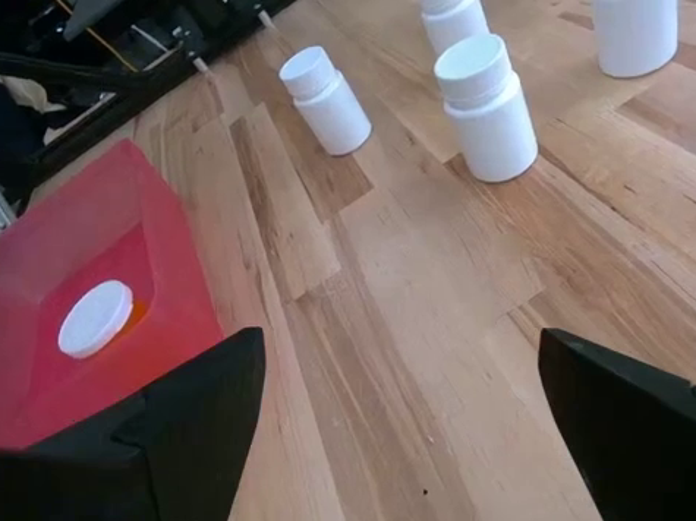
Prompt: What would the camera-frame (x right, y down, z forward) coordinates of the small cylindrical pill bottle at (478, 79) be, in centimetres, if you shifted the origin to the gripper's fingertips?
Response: (4.4, -10.6, 11.6)

